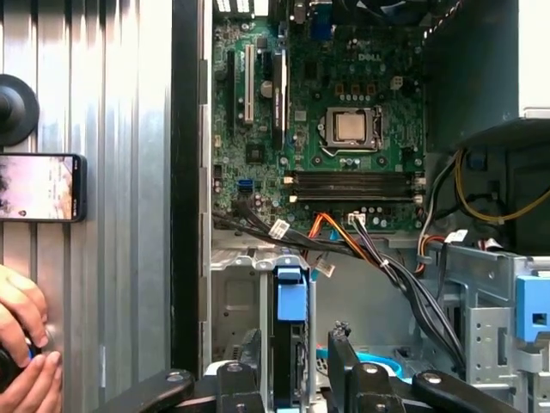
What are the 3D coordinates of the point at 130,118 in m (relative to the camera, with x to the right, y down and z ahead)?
(-0.171, -0.109, 0.400)

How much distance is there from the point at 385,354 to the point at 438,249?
145 mm

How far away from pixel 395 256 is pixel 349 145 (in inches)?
5.63

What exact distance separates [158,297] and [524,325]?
35.5 centimetres

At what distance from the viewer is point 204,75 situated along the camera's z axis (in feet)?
0.776

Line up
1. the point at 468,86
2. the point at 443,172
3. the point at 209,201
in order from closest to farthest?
the point at 209,201
the point at 468,86
the point at 443,172

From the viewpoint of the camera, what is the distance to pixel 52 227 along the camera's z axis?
39.7 cm

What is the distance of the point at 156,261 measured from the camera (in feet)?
1.312

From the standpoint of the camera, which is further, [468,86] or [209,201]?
[468,86]

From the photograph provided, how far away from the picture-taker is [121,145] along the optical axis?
39.9 centimetres

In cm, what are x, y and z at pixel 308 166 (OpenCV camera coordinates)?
(3.9, -5.0, 39.0)

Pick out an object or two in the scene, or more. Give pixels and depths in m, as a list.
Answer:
- phone (39, 187): 0.385 m
- disk (291, 343): 0.253 m

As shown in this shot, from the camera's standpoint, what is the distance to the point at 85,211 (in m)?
0.393

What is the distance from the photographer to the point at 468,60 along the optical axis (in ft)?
1.044

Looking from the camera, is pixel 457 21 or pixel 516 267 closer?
pixel 516 267

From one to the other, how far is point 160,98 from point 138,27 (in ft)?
0.290

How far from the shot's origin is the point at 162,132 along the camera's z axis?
40.0 centimetres

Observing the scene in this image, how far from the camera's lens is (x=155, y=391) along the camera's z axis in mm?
94
